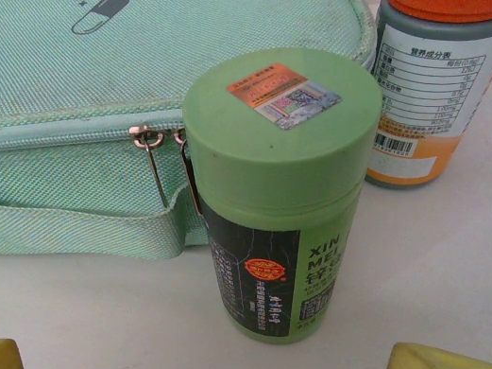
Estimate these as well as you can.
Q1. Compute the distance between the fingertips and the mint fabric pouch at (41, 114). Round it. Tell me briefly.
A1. Around 11 cm, I'd say.

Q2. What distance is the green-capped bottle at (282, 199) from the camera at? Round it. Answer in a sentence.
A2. The green-capped bottle at (282, 199) sits about 9 cm away.

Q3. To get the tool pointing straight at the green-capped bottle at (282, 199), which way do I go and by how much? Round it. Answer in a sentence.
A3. Correction is 2 cm to the right and 4 cm up.

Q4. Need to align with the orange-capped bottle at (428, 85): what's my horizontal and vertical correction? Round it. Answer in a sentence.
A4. Move the gripper 9 cm to the right and 6 cm up.

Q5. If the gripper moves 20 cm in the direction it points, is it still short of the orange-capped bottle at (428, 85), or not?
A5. no

